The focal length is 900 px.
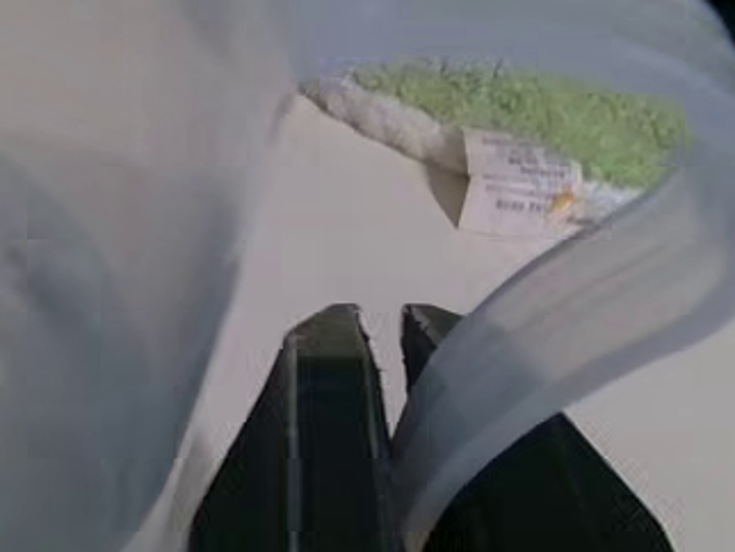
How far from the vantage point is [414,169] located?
216mm

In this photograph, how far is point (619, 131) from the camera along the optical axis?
0.24 meters

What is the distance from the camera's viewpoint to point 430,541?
0.231ft

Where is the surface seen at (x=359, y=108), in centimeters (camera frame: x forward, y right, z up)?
(22.2, -0.3, 4.1)

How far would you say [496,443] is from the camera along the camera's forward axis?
2.79 inches

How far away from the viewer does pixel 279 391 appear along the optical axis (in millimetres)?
74

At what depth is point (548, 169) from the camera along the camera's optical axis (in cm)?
22.8

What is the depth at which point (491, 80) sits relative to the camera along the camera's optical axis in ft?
0.77

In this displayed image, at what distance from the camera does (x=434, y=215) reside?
0.680ft

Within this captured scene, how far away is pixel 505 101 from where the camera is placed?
0.758ft
